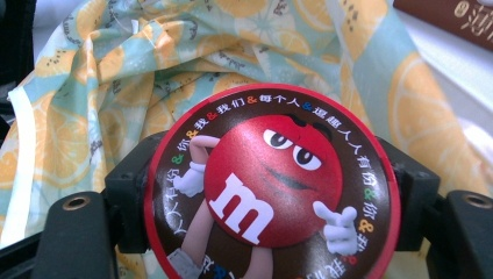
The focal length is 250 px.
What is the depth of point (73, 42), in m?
0.160
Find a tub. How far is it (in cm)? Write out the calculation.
Position in the image: (273, 186)
Edge pixels: (148, 180), (395, 180)
Span in pixels = 395 − 148 = 247 px
Real span ≈ 6.9 cm
Depth = focal length × real span ÷ span in pixels = 250 × 6.9 ÷ 247 = 7.0 cm
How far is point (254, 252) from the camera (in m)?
0.063
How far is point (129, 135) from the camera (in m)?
0.193
